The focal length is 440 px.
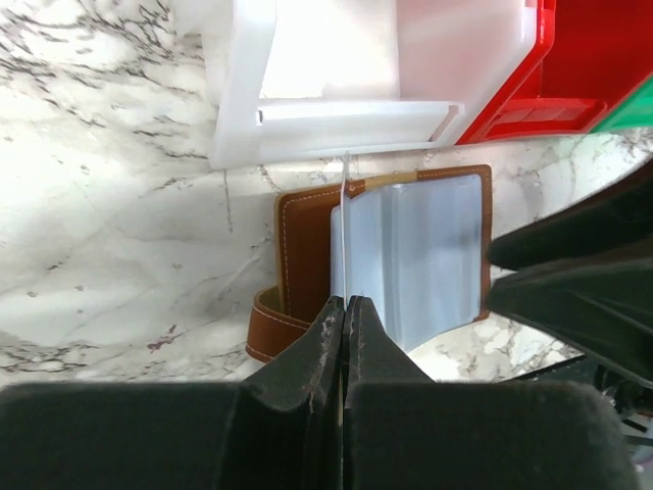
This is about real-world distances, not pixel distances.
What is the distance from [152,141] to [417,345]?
17.9 centimetres

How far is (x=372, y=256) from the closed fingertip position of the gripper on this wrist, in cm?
8.8

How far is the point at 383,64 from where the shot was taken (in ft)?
0.74

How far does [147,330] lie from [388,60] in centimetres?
17.3

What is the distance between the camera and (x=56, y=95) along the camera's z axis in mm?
167

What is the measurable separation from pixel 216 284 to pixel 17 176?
8.3 centimetres

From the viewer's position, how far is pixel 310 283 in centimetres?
19.9

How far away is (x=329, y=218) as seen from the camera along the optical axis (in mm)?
201

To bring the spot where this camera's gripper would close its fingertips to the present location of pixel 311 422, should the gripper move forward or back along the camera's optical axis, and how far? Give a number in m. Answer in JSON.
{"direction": "back", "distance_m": 0.099}

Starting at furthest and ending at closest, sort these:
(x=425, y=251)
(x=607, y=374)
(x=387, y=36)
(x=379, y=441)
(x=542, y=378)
(x=607, y=374) → (x=542, y=378) → (x=425, y=251) → (x=387, y=36) → (x=379, y=441)

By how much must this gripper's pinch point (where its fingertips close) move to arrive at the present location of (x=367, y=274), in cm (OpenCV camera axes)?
(1.4, -0.5, 8.3)

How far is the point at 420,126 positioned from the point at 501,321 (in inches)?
7.06

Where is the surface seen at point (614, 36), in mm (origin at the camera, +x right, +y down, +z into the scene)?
(167, -122, 240)

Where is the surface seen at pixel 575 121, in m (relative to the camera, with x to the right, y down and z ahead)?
(0.156, -0.077, 0.262)

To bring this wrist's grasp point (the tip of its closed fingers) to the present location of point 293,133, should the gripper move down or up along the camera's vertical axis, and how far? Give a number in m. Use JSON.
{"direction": "up", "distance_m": 0.063}

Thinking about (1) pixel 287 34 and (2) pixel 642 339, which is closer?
(2) pixel 642 339

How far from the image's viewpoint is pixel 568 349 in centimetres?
36.5

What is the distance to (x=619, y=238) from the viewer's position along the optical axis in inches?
7.68

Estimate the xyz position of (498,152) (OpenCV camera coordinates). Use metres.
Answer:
(0.113, -0.061, 0.280)

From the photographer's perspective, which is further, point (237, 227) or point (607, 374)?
point (607, 374)

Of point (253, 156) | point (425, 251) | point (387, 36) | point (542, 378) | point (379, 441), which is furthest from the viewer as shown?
point (542, 378)

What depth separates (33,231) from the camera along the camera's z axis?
171mm

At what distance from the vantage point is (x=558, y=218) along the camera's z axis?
0.661 feet

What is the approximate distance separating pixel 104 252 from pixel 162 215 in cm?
2.6

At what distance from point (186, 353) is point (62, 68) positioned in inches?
4.81

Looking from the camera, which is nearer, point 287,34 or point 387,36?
point 287,34

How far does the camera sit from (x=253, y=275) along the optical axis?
0.704 ft
